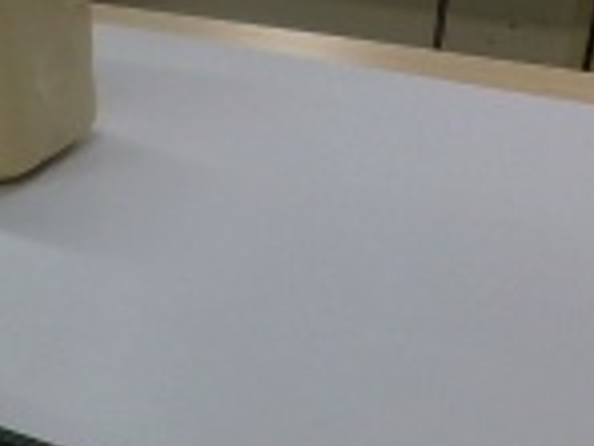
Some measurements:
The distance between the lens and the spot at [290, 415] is 25.9 centimetres.
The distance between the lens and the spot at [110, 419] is 25.3 centimetres.
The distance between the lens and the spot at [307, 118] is 44.2 centimetres.
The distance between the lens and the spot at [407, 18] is 158.9 centimetres.
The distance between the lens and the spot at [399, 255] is 33.6 centimetres.
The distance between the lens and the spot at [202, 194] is 37.2 centimetres.
